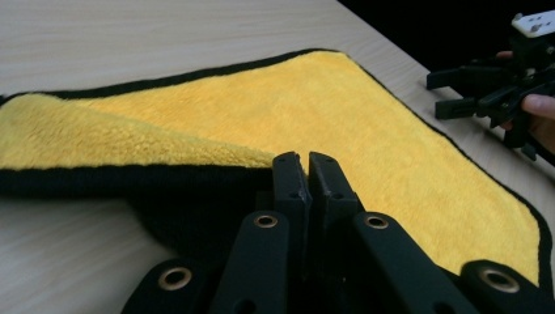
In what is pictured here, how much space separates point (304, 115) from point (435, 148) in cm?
15.3

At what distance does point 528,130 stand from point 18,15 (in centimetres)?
52.5

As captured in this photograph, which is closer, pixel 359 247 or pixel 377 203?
pixel 359 247

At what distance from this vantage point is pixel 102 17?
0.219 meters

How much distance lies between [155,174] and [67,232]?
43 mm

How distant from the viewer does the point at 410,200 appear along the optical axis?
0.222m

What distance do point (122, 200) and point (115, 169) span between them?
0.57 inches

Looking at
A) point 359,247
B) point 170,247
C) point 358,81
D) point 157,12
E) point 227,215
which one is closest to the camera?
point 359,247

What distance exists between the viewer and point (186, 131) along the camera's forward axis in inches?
6.89

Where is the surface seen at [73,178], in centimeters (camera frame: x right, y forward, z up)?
(-7.5, 10.4, -0.8)

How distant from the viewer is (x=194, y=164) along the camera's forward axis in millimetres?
130

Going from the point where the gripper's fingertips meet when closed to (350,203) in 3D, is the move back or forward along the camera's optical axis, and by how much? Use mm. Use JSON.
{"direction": "back", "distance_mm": 34}

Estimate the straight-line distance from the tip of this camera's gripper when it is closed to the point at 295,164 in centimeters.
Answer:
0.9

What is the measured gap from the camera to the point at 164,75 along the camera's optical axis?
20.4 centimetres

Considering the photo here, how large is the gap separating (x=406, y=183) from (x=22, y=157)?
24.0cm

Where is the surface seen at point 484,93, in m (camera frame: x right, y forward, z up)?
(0.276, 0.376, 0.085)

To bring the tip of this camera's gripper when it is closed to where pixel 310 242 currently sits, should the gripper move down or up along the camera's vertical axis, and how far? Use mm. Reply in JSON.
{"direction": "down", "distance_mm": 19}

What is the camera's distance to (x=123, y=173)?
0.114 metres

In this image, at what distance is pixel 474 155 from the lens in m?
0.333

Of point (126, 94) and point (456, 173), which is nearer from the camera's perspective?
point (126, 94)

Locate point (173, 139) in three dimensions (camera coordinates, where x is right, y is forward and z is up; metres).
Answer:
(-0.049, 0.133, 0.008)

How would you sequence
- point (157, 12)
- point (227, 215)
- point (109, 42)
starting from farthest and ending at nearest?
point (157, 12) → point (109, 42) → point (227, 215)

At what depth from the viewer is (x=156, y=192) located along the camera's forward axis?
12.1 centimetres

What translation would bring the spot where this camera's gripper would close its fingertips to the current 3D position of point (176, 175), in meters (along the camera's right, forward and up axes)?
(-0.054, 0.010, -0.001)

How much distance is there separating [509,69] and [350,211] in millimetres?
389

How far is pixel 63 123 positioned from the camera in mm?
115

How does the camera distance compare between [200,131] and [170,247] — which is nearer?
[170,247]
